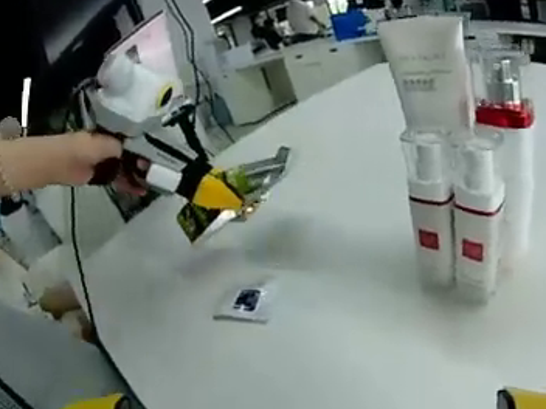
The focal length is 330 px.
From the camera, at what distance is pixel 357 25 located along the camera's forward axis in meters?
2.445

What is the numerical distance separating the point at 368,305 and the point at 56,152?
0.327 m

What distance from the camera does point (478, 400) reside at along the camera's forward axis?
13.9 cm

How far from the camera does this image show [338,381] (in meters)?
0.191

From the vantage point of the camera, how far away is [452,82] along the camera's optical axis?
185mm

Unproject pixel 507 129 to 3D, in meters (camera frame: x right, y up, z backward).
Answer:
(0.138, 0.051, -0.157)

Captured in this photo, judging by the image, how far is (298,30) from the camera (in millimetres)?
4394

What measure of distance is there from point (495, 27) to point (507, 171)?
2.786 meters

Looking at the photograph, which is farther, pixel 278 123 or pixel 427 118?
pixel 278 123

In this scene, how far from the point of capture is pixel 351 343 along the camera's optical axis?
214 millimetres

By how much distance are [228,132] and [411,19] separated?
388.0cm

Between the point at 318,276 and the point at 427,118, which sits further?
the point at 318,276

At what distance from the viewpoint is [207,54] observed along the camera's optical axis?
148.53 inches

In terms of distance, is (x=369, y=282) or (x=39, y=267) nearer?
(x=369, y=282)

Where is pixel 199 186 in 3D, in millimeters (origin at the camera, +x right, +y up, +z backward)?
(-71, 18, -314)

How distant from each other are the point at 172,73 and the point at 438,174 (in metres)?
0.690

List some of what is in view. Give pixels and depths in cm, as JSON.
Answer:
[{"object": "tall white tube", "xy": [425, 75], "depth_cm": 19.4}]

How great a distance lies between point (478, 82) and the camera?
0.170 m
